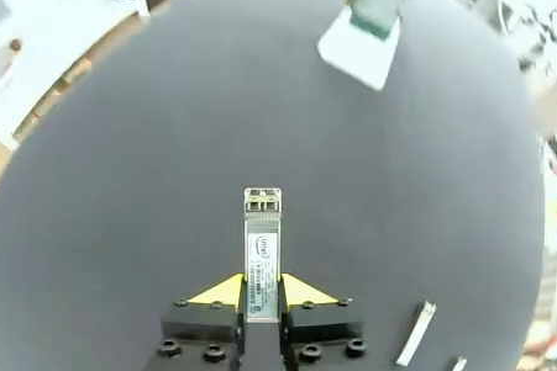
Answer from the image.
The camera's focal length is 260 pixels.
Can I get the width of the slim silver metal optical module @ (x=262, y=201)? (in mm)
The slim silver metal optical module @ (x=262, y=201): about 15 millimeters.
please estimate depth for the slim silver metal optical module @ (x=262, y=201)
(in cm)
11.1 centimeters.
